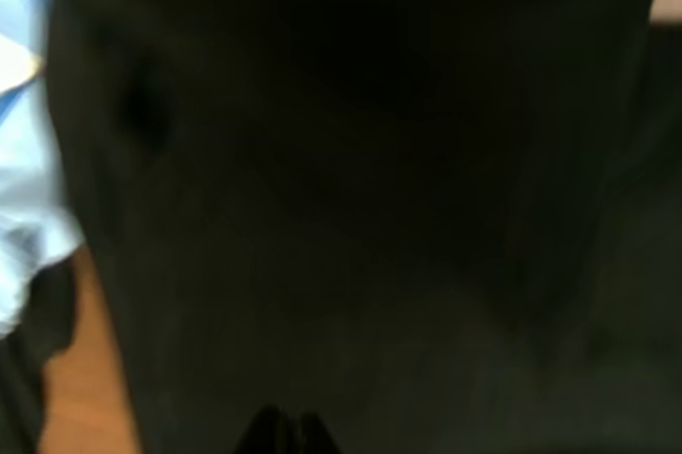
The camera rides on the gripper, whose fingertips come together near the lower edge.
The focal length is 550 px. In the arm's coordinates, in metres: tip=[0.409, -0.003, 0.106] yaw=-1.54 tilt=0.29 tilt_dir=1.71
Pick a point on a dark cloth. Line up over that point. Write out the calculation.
Dark cloth: pixel (448, 191)
Going straight down, the gripper lands at: (383, 193)
Offset right in the image ≈ 0.021 m
Offset up in the image ≈ 0.003 m
Image right, in the arm's axes = (cos(yaw), sin(yaw)) = (cos(-1.54), sin(-1.54)) = (0.031, -1.000)
Image up, in the arm's axes = (-sin(yaw), cos(yaw)) = (1.000, 0.031)
Move = offset right × image right + offset up × image up = 0.021 × (0.031, -1.000) + 0.003 × (1.000, 0.031) = (0.004, -0.021) m
Goal = tip + move = (0.409, -0.003) + (0.004, -0.021) = (0.413, -0.024) m
Length of the move = √(0.004² + (-0.021)²) = 0.021 m
Lined up already (within 0.02 m)? 0.021 ≥ 0.02, so no
